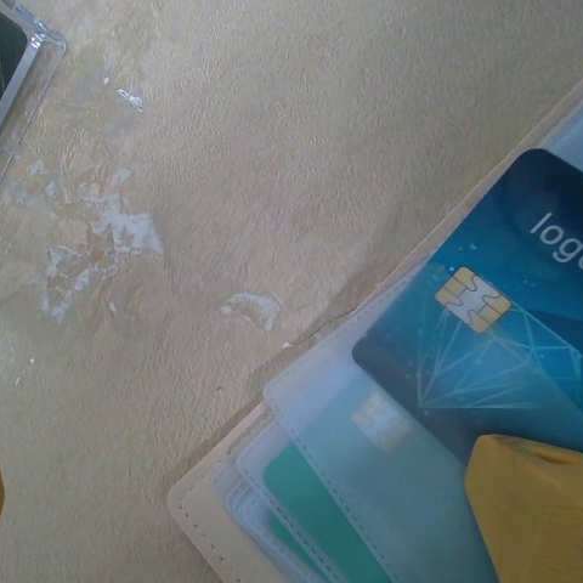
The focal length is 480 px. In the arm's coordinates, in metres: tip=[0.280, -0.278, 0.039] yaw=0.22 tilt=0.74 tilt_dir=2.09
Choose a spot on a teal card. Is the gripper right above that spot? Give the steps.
Teal card: at (328, 516)
Going straight down, the gripper lands at: (249, 453)
Error right in the picture ≈ 0.018 m
Error up in the picture ≈ -0.013 m
Picture right, in the arm's axes = (cos(yaw), sin(yaw)) = (cos(0.22), sin(0.22)) = (0.976, 0.218)
Picture up, in the arm's axes = (-sin(yaw), cos(yaw)) = (-0.218, 0.976)
Move = error right × picture right + error up × picture up = 0.018 × (0.976, 0.218) + (-0.013) × (-0.218, 0.976) = (0.020, -0.009) m
Target = tip + move = (0.280, -0.278) + (0.020, -0.009) = (0.300, -0.287) m
Distance to move = √(0.020² + (-0.009)²) = 0.022 m
Lined up (within 0.02 m)? 0.022 ≥ 0.02, so no
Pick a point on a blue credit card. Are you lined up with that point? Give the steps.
Blue credit card: at (498, 328)
Going straight down, the gripper lands at: (249, 453)
Error right in the picture ≈ 0.053 m
Error up in the picture ≈ 0.025 m
Picture right, in the arm's axes = (cos(yaw), sin(yaw)) = (cos(0.22), sin(0.22)) = (0.976, 0.218)
Picture up, in the arm's axes = (-sin(yaw), cos(yaw)) = (-0.218, 0.976)
Move = error right × picture right + error up × picture up = 0.053 × (0.976, 0.218) + 0.025 × (-0.218, 0.976) = (0.046, 0.036) m
Target = tip + move = (0.280, -0.278) + (0.046, 0.036) = (0.326, -0.242) m
Distance to move = √(0.046² + 0.036²) = 0.058 m
Lined up (within 0.02 m)? 0.058 ≥ 0.02, so no
